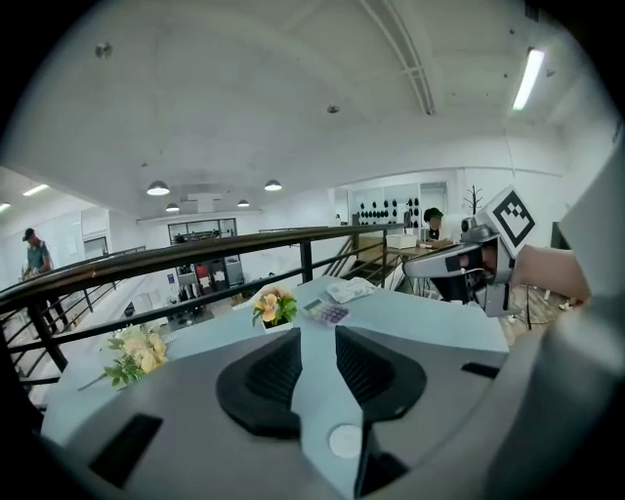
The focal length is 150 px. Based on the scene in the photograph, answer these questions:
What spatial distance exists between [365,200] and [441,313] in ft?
17.188

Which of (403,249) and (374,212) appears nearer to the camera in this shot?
(403,249)

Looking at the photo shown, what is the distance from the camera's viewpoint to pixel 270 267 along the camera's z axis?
5263mm

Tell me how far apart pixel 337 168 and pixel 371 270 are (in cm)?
280.2

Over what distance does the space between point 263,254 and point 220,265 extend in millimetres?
2384

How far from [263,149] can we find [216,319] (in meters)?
4.502

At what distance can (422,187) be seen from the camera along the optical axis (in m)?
3.727

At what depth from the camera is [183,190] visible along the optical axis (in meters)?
3.880

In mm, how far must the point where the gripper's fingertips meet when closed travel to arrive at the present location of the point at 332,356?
259

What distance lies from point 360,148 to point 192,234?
6523mm

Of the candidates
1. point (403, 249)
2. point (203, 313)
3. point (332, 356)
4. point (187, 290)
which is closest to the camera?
point (332, 356)

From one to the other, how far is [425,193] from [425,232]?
120.4cm

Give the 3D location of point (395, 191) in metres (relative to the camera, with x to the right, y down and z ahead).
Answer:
(2.603, -1.995, 4.234)

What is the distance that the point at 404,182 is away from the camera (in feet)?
12.551

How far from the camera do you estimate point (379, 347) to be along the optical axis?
6.7 centimetres

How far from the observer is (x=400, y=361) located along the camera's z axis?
0.053m

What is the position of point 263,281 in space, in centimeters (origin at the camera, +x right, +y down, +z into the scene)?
(-25.8, 14.0, 69.9)

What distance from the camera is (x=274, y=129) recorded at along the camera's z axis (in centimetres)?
277.1

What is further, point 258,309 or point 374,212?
point 374,212

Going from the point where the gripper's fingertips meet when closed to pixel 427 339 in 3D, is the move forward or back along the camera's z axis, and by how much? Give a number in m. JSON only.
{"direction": "forward", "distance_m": 0.186}

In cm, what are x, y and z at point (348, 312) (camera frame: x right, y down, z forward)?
(9.9, 17.8, 42.4)

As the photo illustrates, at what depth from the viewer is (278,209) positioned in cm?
580.6

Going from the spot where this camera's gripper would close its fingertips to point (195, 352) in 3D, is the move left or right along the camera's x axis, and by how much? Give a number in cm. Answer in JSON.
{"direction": "left", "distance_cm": 31.7}

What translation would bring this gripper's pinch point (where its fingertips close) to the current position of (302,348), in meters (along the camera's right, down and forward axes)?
(-0.040, 0.178, 0.213)

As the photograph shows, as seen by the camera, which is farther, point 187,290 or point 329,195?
point 187,290

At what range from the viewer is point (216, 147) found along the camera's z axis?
9.504ft

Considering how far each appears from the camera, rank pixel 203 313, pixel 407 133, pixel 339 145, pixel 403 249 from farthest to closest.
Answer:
pixel 203 313
pixel 339 145
pixel 407 133
pixel 403 249
